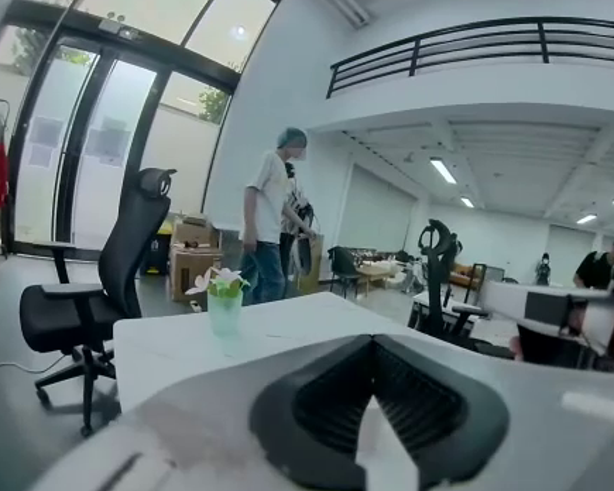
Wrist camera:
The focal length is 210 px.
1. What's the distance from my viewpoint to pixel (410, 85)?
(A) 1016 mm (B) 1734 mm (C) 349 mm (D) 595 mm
B
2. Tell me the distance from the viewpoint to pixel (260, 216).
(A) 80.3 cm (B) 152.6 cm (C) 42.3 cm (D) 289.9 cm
B
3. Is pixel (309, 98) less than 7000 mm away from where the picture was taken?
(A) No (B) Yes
B
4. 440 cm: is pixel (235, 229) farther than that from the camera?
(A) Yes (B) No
B
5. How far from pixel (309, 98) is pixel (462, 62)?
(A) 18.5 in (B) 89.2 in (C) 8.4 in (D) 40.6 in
B
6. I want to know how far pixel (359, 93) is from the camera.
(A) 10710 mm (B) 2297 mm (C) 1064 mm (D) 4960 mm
B
